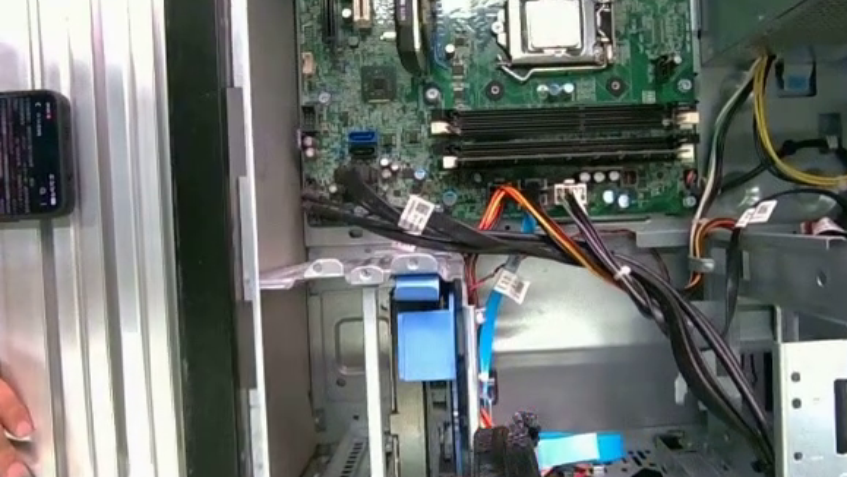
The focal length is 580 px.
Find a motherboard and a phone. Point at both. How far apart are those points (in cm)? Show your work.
Motherboard: at (498, 12), depth: about 35.6 cm
Phone: at (29, 152), depth: about 35.5 cm
Difference across the image: about 30.3 cm
Depth difference = 35.6 - 35.5 = 0.1 cm
Distance = sqrt(difference across the image^2 + depth difference^2) = sqrt(30.3^2 + 0.1^2) = 30.3 cm
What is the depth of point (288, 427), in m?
0.304
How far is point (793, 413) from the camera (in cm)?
21.5
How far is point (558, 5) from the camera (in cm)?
35.3
